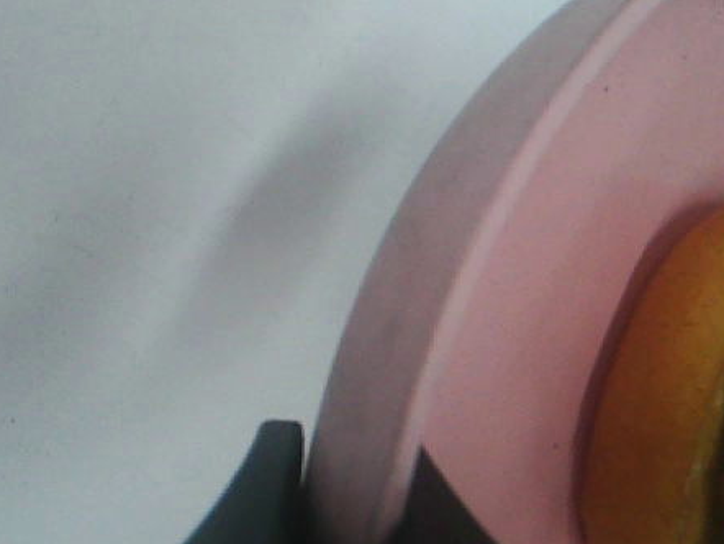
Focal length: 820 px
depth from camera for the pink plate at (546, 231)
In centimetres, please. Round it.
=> It's about 13 centimetres away.
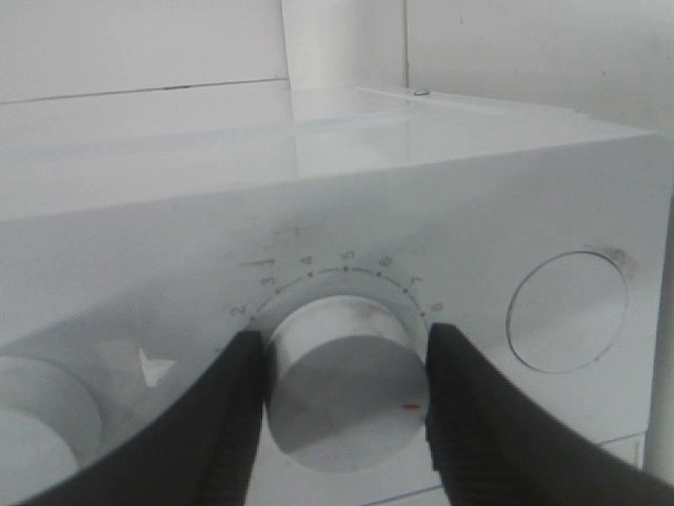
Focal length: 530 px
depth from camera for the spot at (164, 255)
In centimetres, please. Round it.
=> It's about 11 centimetres away.
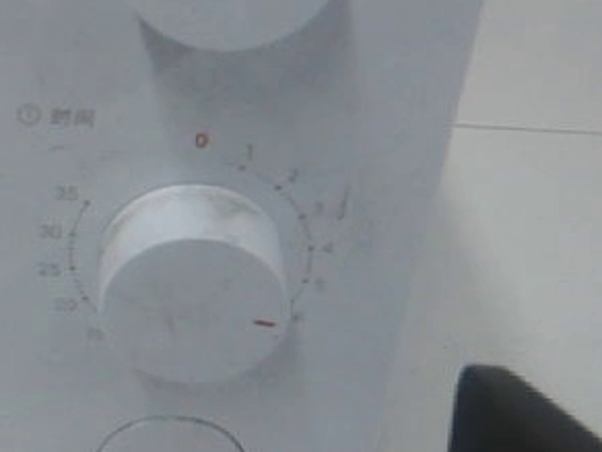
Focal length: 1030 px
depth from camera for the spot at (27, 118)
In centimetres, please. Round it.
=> It's about 19 centimetres away.
